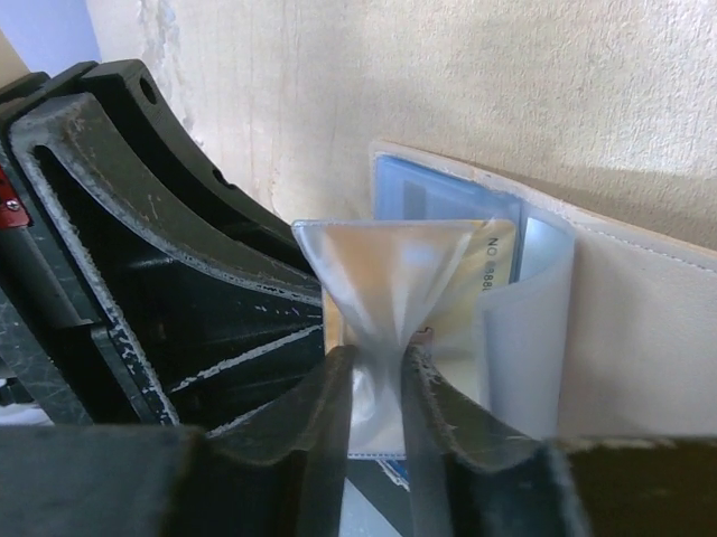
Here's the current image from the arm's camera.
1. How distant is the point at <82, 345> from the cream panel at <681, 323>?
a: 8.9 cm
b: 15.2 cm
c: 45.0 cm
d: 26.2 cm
b
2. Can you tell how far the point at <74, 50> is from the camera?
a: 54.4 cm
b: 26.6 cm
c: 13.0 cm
a
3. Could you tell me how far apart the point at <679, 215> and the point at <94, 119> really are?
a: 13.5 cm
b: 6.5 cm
a
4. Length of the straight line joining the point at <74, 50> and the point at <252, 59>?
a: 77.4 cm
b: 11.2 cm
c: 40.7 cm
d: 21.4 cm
c
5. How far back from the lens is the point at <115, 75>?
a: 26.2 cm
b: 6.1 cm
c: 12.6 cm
c
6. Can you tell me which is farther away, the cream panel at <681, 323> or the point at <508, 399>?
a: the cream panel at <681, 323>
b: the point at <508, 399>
b
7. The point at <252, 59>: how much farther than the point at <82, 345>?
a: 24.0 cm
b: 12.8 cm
b
